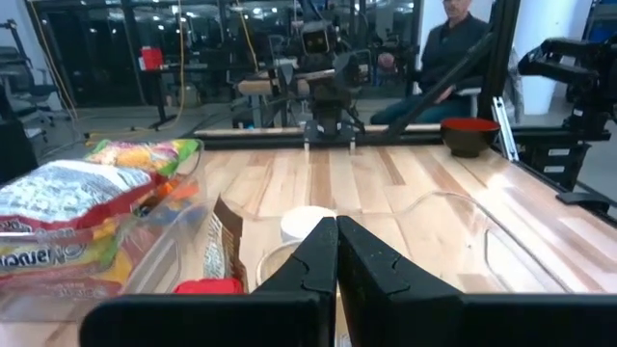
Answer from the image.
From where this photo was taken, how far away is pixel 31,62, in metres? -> 4.05
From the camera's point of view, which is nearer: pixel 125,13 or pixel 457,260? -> pixel 457,260
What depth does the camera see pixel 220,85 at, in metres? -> 4.71
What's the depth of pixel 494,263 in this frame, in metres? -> 0.36
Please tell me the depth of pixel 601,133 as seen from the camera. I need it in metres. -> 0.73
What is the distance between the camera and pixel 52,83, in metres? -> 4.38
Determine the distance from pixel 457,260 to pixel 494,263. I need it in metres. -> 0.04
